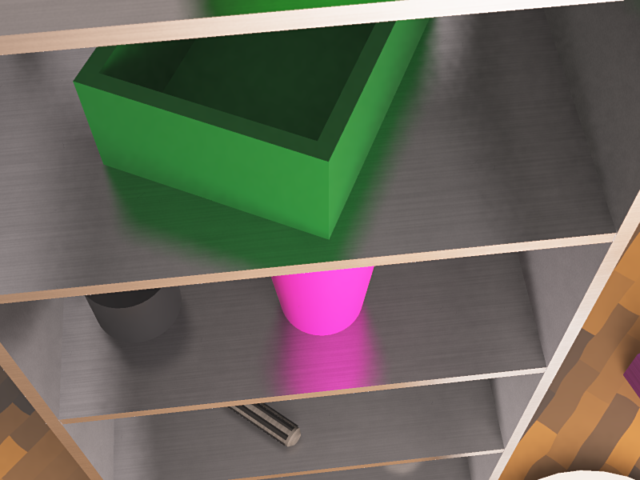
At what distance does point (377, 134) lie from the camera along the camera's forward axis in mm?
418

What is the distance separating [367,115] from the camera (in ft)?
1.256

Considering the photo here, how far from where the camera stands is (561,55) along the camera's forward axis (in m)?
0.438

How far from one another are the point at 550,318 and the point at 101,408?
0.254 meters

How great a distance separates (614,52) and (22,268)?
26.2 centimetres

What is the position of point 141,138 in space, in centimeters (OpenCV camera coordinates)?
(-7.5, -4.2, 37.9)

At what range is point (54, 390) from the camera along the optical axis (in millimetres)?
498

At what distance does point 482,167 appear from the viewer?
0.407m

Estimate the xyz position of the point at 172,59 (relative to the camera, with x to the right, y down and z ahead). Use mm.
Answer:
(-70, -85, 427)

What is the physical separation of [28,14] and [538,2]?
0.482 feet

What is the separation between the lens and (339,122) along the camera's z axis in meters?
0.350

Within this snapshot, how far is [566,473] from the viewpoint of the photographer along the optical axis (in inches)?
30.01

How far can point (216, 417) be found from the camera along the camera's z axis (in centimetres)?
65.5

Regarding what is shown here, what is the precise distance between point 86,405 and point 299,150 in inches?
9.44

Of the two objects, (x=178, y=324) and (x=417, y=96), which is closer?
(x=417, y=96)

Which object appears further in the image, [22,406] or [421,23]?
[22,406]

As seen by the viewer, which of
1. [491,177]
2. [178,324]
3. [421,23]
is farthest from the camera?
[178,324]

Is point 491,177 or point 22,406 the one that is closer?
point 491,177

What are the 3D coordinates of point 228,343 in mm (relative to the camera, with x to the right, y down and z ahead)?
(-53, 60, 525)

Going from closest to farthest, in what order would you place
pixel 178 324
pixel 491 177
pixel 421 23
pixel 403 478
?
1. pixel 491 177
2. pixel 421 23
3. pixel 178 324
4. pixel 403 478

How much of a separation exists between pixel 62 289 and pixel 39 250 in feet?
0.074

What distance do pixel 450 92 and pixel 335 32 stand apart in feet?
0.213

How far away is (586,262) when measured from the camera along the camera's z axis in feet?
1.413
